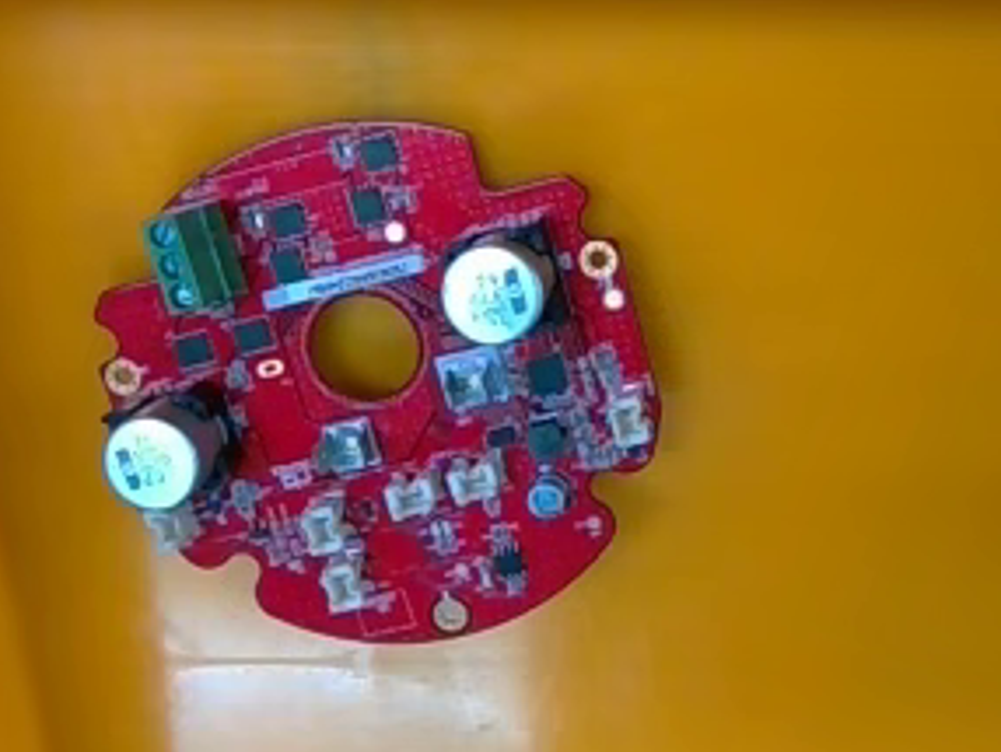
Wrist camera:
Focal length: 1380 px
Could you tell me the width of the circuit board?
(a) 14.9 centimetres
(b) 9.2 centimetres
b
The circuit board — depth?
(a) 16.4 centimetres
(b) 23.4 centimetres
b
